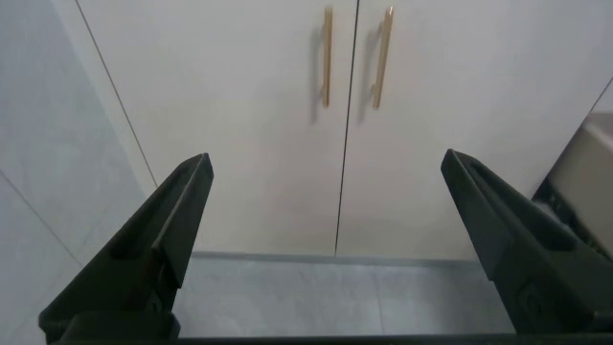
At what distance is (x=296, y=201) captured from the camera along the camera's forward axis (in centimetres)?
69.0

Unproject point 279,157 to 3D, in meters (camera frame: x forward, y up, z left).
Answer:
(0.609, 0.038, 0.052)

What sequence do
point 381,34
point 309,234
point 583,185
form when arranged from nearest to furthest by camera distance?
point 381,34 → point 583,185 → point 309,234

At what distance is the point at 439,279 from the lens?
2.905 feet

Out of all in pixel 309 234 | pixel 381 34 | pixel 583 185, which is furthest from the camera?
pixel 309 234

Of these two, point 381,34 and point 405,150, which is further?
point 405,150

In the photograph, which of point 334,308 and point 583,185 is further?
point 334,308

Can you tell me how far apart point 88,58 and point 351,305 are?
2.623ft

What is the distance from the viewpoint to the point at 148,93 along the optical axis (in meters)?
0.531

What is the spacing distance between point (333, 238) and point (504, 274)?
699mm

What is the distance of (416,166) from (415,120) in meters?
0.108

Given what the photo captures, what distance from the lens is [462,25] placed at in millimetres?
429

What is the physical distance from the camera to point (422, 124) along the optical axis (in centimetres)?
54.0

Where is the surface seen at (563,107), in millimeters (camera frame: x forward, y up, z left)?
(501, 115, -429)

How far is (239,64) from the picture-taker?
0.487m

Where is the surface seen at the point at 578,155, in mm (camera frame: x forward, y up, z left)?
(541, 38, -490)

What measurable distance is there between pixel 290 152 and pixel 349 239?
0.980 ft

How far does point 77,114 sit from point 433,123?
60.2 centimetres

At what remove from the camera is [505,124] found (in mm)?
529

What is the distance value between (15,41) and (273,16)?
0.344 metres

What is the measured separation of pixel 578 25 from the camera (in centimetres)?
41.9

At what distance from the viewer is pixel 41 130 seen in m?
0.442
